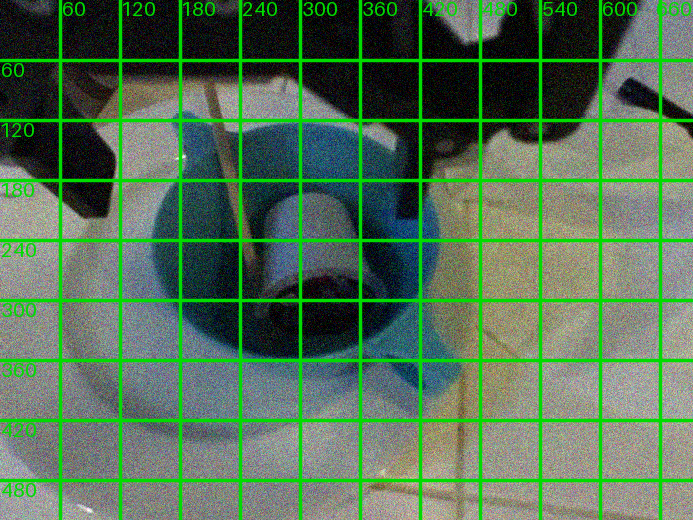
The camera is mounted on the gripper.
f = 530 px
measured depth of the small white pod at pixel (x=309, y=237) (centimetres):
19.5
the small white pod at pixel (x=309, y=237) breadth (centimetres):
4.3
